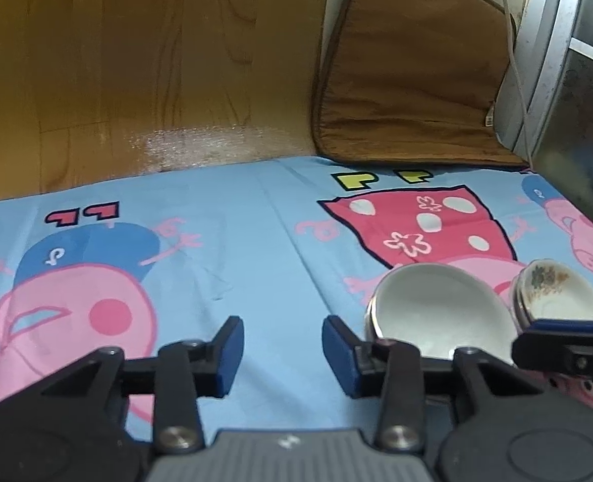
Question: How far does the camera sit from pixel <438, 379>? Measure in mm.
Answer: 93 mm

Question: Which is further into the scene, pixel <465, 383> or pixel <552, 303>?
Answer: pixel <552, 303>

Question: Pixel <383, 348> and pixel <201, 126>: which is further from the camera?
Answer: pixel <201, 126>

